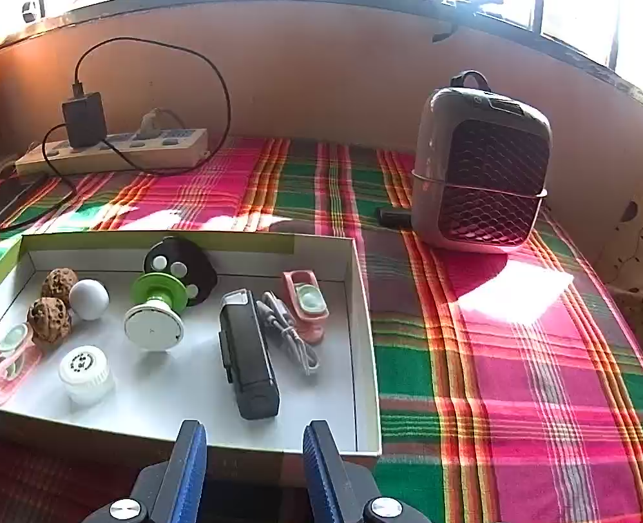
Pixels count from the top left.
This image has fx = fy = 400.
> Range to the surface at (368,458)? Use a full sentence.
The surface at (368,458) lies at roughly 135 millimeters from the camera.
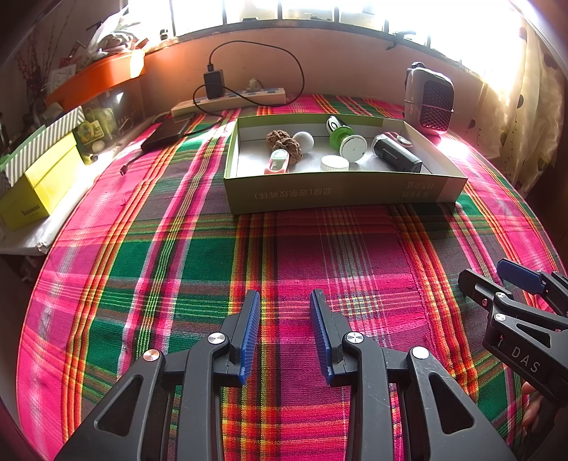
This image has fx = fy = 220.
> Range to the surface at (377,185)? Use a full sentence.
The surface at (377,185) lies at roughly 165 millimeters from the camera.
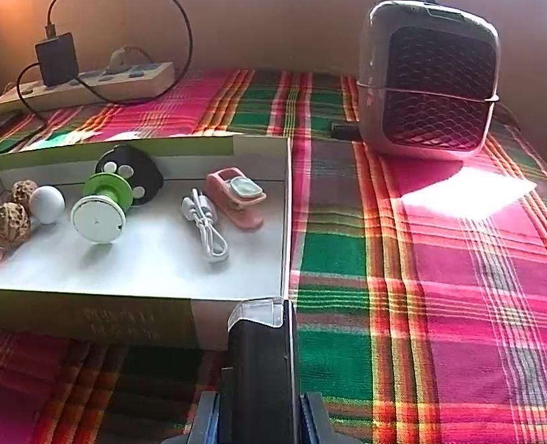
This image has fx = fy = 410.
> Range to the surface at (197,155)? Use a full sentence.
The surface at (197,155) lies at roughly 274 millimeters from the camera.
